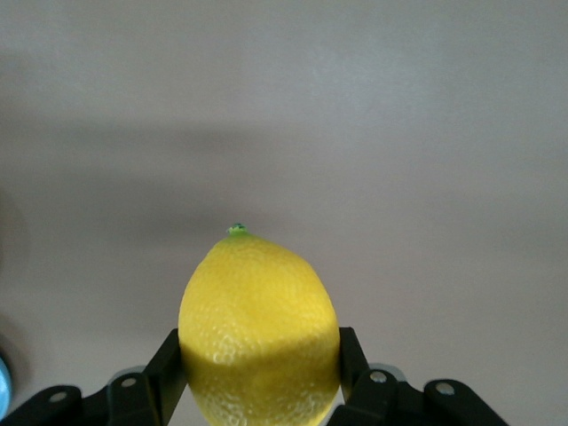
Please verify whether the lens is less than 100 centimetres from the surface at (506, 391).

yes

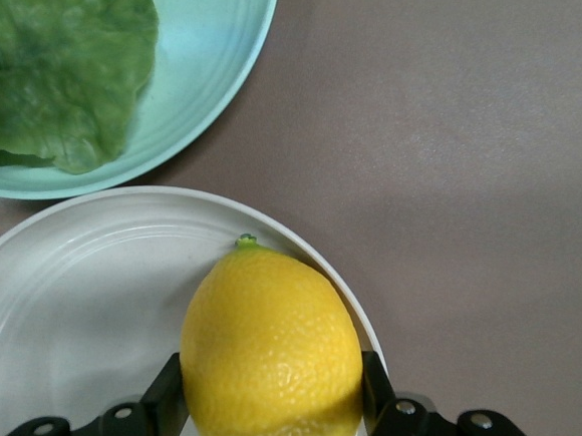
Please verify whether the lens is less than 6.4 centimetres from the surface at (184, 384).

no

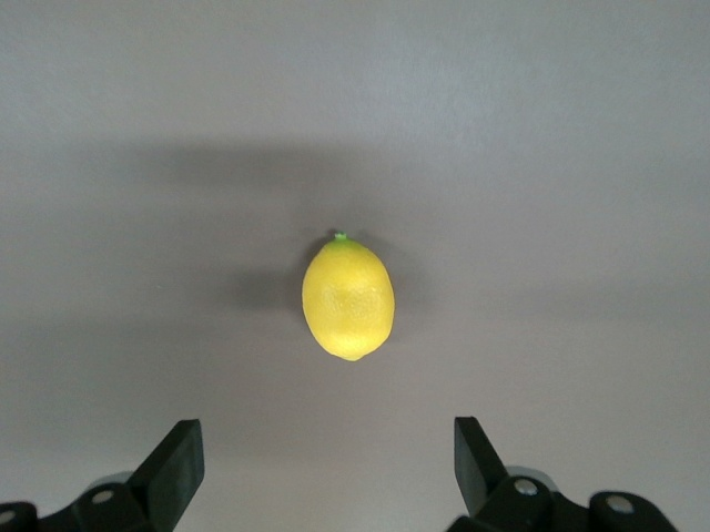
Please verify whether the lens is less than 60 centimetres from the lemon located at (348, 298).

yes

